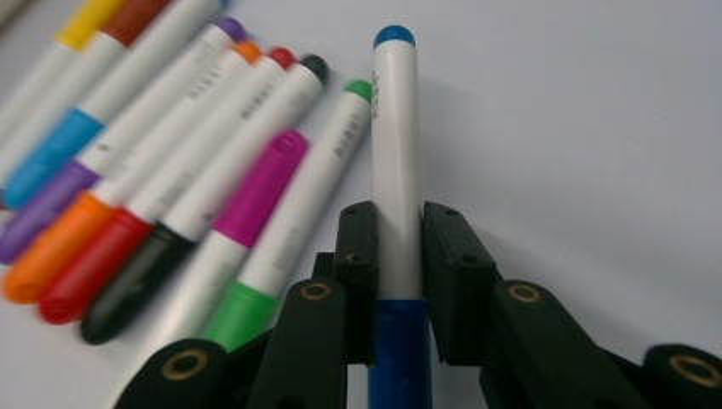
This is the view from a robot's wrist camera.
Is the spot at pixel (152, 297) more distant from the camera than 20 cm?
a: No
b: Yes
a
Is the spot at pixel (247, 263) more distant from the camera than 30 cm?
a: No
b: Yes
a
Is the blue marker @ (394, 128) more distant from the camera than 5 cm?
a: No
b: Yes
b
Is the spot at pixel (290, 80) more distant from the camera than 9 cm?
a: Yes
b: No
a
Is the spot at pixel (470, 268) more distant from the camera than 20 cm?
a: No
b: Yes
a
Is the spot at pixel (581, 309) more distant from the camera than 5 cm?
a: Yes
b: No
a
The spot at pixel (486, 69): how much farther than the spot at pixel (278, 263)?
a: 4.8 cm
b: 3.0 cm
b
